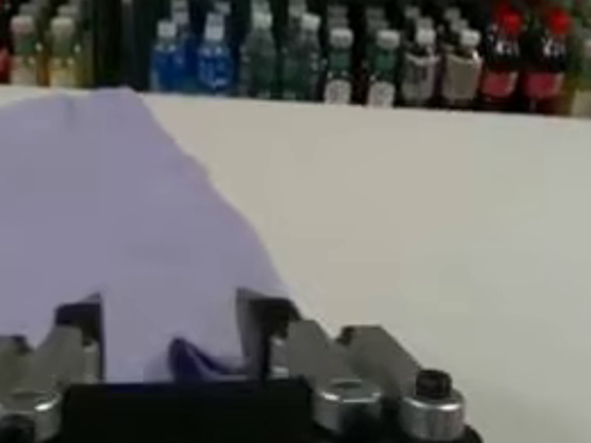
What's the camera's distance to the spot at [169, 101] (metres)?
approx. 0.49 m

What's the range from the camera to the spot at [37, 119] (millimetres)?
approx. 449 mm

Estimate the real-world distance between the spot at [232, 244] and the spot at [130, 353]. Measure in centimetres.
approx. 9 cm

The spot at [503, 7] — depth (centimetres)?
approx. 137 cm

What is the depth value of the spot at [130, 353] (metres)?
approx. 0.29 m

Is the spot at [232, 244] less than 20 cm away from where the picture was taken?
no

